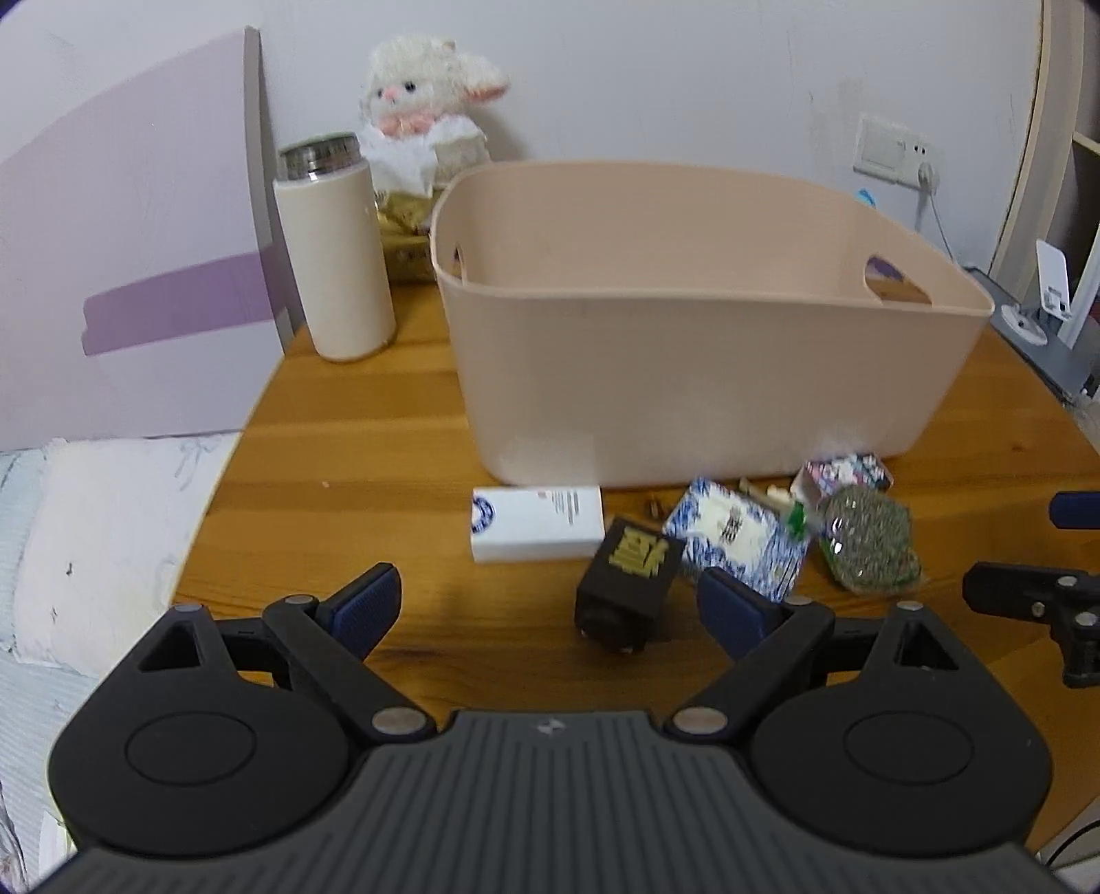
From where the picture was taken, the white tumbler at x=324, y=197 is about 257 mm away.
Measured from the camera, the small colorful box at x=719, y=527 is 214 mm away.
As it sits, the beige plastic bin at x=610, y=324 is 118 mm tall.
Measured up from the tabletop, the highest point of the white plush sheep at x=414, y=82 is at 209 mm.
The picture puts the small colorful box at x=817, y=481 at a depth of 231 mm.
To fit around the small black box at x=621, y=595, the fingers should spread 30 mm.
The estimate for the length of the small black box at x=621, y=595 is 49 mm.
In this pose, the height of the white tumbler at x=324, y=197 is 148 mm.
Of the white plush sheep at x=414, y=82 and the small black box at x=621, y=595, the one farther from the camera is the white plush sheep.
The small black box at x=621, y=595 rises 32 mm from the tabletop.
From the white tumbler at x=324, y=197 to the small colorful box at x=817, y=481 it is 314 mm.
